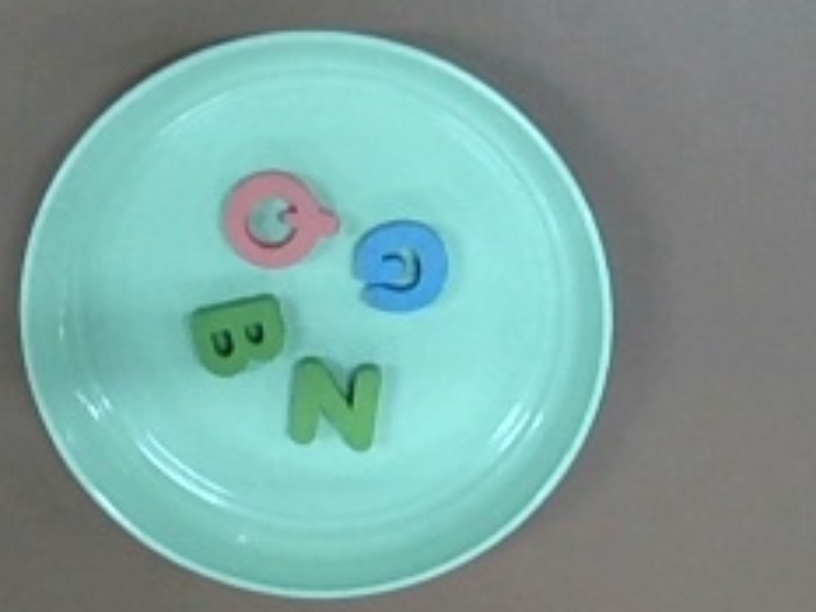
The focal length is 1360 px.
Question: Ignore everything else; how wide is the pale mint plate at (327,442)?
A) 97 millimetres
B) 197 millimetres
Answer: B)

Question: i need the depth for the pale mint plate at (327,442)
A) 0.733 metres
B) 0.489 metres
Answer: B)

